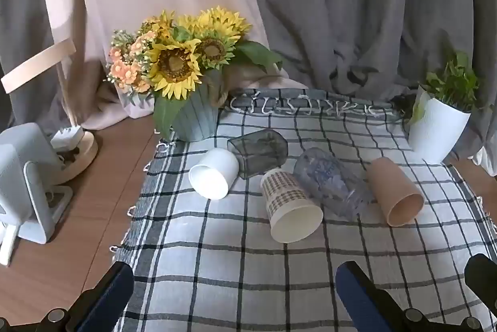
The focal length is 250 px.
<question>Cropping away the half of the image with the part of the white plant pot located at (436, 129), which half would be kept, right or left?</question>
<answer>left</answer>
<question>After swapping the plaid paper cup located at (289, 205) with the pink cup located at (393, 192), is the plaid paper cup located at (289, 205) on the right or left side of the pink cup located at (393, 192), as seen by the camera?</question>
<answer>right</answer>
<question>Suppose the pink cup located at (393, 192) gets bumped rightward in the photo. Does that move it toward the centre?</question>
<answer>no</answer>
